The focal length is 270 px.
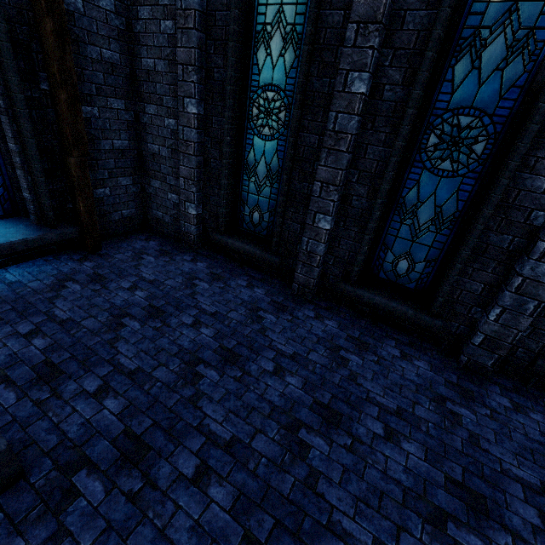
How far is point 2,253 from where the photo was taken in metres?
4.42

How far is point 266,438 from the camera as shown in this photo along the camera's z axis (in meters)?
2.92

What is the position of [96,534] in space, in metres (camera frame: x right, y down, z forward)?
(-1.36, 2.02, 2.10)

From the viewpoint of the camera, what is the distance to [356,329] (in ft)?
15.6

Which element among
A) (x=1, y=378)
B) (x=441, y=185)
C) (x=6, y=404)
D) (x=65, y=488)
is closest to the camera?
(x=65, y=488)

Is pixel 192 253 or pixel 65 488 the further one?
pixel 192 253

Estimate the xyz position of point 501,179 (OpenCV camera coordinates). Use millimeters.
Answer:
(2854, -1160, 3389)

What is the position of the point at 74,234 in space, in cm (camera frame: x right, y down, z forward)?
(-382, -73, 526)

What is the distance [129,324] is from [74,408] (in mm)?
1359

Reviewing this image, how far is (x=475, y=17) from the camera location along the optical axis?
10.6 ft

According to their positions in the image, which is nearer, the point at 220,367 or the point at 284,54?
the point at 220,367

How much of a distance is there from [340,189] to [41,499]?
4803mm

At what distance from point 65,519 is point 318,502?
2.09 meters

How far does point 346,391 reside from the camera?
3596mm

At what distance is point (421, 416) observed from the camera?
3.42 meters

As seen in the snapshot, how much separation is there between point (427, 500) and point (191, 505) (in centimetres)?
223

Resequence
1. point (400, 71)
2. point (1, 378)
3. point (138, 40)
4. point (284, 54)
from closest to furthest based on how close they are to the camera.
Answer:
point (1, 378) → point (400, 71) → point (284, 54) → point (138, 40)

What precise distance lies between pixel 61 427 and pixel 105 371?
2.28ft

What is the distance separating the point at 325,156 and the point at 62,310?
4630 mm

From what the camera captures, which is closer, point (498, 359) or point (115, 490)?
point (115, 490)

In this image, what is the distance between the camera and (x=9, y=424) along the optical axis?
8.78ft

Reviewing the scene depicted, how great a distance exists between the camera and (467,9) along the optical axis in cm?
325

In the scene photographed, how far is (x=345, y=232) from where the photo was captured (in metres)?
4.72
